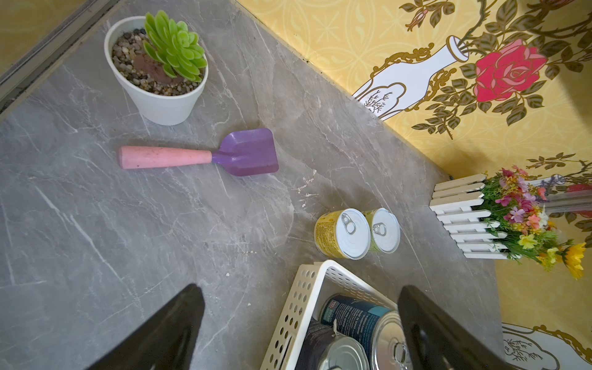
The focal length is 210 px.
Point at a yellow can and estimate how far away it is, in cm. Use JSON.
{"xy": [342, 229], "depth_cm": 32.6}
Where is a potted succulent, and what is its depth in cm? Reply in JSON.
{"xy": [155, 55], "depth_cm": 20.0}
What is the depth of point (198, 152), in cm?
28.4
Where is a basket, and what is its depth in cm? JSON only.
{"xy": [313, 281], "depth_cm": 26.3}
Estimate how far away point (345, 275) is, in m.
0.28
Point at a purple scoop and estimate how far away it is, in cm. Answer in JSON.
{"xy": [245, 154], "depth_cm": 32.5}
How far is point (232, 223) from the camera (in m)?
0.30
